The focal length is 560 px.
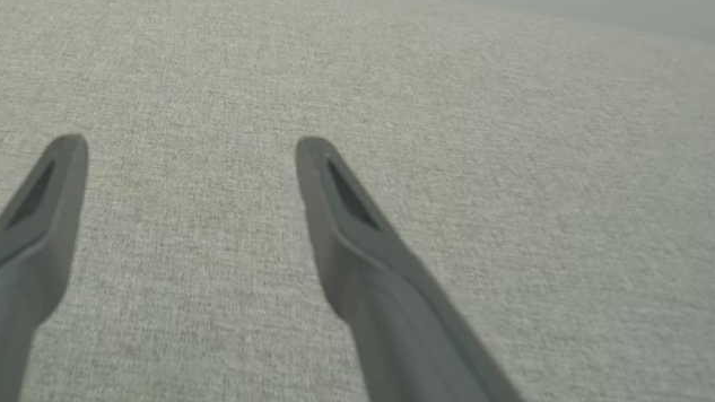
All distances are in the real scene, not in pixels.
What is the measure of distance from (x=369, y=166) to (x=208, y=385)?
0.372 feet

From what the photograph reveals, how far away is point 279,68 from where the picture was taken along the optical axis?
0.911ft

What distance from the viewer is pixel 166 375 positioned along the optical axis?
6.21 inches

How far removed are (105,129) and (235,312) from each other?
0.318ft

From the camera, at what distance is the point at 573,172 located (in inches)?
10.78

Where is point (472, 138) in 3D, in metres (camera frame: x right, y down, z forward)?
(0.051, -0.029, 0.272)

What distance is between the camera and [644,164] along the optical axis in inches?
11.52

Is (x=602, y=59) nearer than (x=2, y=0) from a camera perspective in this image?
No

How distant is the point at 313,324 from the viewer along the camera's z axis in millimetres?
183

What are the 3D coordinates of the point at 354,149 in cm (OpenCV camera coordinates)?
(-0.1, -2.2, 24.4)

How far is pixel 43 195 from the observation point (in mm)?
79

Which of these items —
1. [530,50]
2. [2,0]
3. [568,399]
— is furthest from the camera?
[530,50]

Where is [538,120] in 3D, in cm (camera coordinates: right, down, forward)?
(8.6, -4.1, 29.8)

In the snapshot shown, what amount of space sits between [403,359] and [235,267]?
124mm

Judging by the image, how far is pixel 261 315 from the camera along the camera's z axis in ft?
0.588

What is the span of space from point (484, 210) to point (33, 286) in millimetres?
191

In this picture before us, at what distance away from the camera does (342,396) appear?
0.562ft

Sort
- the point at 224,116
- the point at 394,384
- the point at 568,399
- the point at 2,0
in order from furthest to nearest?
the point at 2,0, the point at 224,116, the point at 568,399, the point at 394,384

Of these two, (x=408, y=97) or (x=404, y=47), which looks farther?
(x=404, y=47)

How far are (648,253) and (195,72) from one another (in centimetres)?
20.0

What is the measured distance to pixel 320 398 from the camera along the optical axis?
0.555 feet

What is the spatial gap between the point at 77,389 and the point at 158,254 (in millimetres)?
49

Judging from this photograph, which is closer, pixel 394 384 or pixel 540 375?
pixel 394 384
